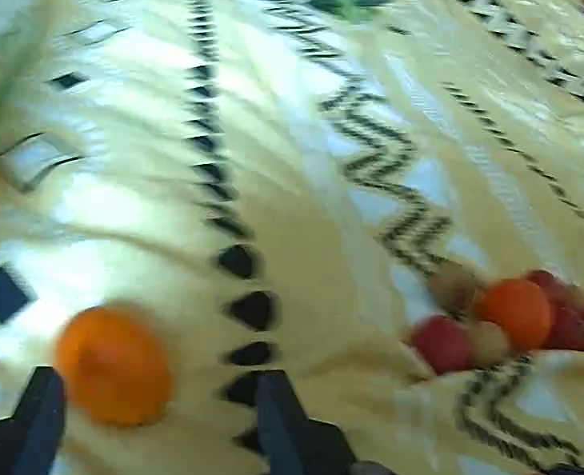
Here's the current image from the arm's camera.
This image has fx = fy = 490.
Query: Measure the straight-line distance from the surface at (x=189, y=31) to the surface at (x=30, y=52). [inches] Don't use digits.
Result: Six inches
Query: Where along the depth axis is the surface at (x=166, y=44), counting from the camera? [inches] Don't use digits.
Result: Fourteen inches
Query: Could you estimate how far the surface at (x=349, y=17) is from the camera? [inches] Don't use digits.
Result: Twenty-seven inches
Query: Estimate the distance from the camera to the surface at (x=506, y=445). [inches] Don't use digits.
Result: Seven inches
Query: closest to cam between the surface at (x=372, y=69) and the surface at (x=30, y=52)?
Result: The surface at (x=30, y=52)
Query: Depth ordering question: the surface at (x=355, y=393) in front of the surface at (x=189, y=31) relative to the camera? Answer yes or no.
Result: Yes
Query: I'm wondering how far the surface at (x=349, y=17) is from the surface at (x=372, y=69). [inches] Don't use digits.
Result: Nine inches
